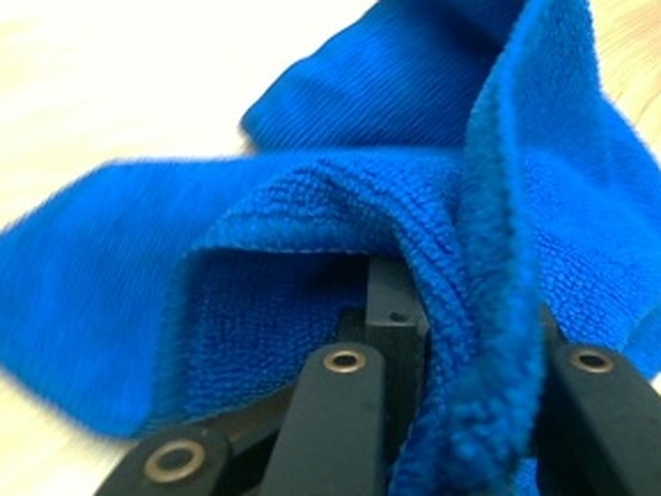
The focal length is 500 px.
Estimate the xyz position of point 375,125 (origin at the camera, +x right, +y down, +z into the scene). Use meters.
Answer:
(0.015, -0.041, 0.166)

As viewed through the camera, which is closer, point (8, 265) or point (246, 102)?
point (8, 265)

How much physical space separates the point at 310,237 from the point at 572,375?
0.051 meters

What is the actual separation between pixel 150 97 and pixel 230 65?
3.5 cm

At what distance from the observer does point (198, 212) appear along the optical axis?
135 millimetres

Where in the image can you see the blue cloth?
(542, 210)

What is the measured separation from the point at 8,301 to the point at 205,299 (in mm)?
50

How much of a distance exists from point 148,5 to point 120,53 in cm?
3.4

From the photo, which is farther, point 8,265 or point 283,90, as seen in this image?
point 283,90

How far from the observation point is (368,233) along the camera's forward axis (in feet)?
0.300

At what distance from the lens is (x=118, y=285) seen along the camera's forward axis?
12.4cm

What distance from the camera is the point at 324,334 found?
0.105m

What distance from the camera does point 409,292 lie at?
0.084m

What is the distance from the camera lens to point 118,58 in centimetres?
20.1

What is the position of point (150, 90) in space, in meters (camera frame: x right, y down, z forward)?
(-0.066, -0.058, 0.193)

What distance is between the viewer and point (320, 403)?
64 mm

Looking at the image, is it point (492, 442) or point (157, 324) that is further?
point (157, 324)

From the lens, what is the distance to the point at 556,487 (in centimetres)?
6.8
